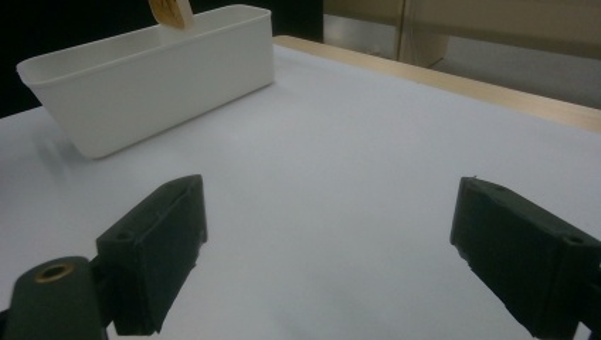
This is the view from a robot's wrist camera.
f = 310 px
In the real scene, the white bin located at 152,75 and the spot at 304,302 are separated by 27.8 centimetres, point to point.
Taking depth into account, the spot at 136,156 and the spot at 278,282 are 22.6 centimetres apart.
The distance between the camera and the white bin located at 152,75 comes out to 32.8 centimetres.
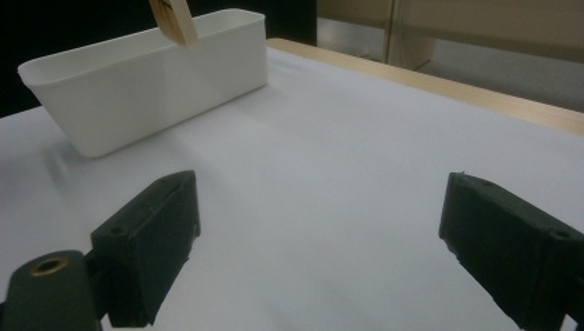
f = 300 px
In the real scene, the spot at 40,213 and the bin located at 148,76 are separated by 16.8 centimetres, point to point.
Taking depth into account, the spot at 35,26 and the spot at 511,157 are 91.1 centimetres apart.
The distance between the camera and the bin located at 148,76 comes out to 32.6 centimetres.
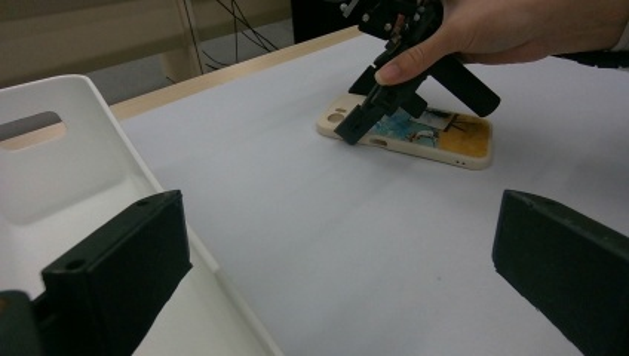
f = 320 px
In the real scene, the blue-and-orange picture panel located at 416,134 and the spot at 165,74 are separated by 217.9 centimetres, point to point.
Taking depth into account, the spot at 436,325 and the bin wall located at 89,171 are 28.4 centimetres apart.
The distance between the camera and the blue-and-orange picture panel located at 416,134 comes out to 31.2 centimetres.
